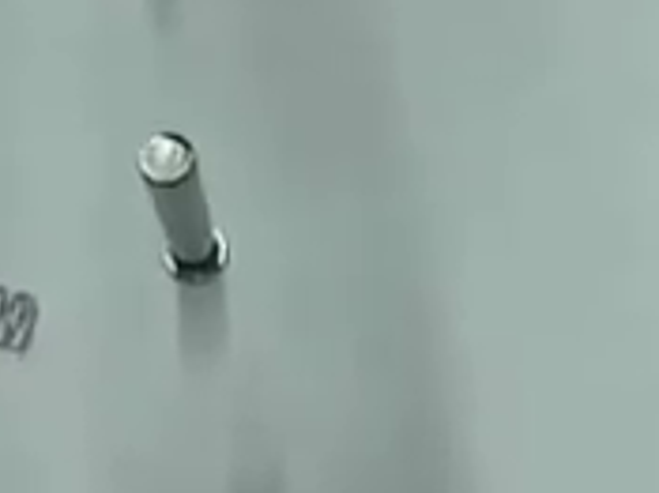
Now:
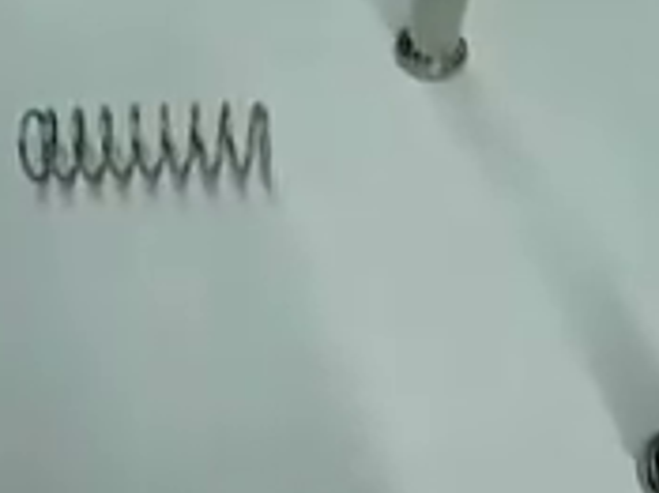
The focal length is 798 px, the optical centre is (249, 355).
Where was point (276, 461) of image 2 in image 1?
out of view
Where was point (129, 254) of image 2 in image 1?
out of view
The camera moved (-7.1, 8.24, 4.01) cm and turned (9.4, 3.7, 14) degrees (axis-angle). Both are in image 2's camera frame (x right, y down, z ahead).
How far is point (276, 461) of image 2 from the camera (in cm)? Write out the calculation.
Same point in image 1: out of view, so can't triangulate
Depth ≈ 13.9 cm
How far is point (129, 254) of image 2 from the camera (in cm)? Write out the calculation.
Same point in image 1: out of view, so can't triangulate
Depth ≈ 15.7 cm
